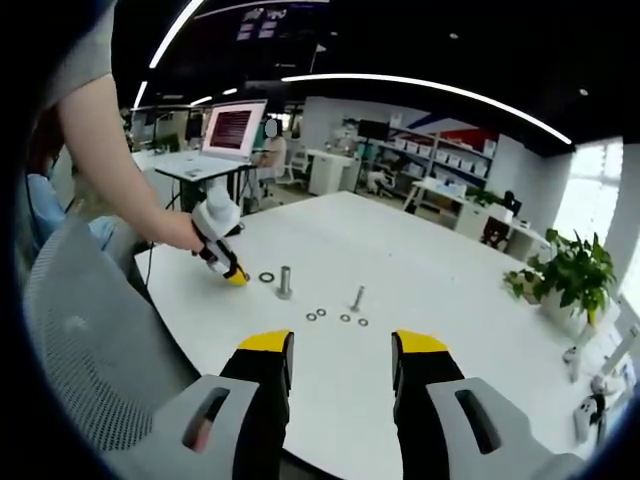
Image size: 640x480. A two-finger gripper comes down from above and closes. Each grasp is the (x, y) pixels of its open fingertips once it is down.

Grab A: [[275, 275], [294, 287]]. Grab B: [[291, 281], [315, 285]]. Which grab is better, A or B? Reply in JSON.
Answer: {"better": "A", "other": "finger_hits_object"}

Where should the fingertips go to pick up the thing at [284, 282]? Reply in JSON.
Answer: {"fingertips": [[272, 279], [298, 283]]}

